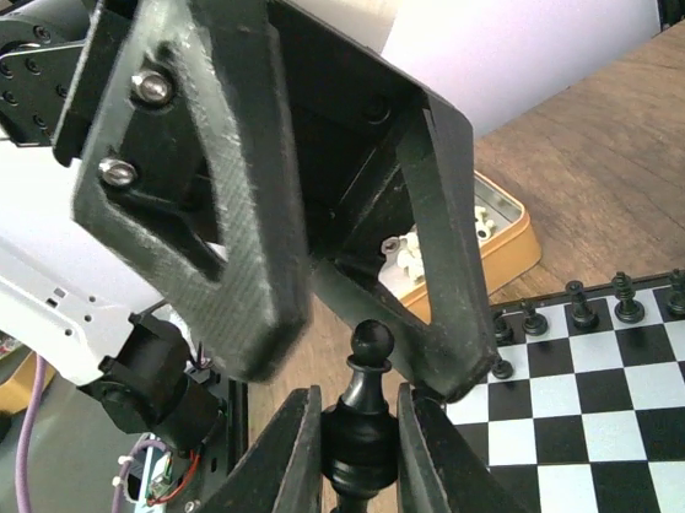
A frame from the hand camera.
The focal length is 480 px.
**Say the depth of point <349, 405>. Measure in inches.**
3.4 in

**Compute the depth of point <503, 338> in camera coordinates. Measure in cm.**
38.6 cm

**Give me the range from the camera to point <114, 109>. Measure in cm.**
9.9 cm

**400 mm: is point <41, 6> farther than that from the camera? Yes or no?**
No

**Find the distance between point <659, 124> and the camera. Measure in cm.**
49.4 cm

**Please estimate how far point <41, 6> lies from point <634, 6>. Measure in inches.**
29.9 in

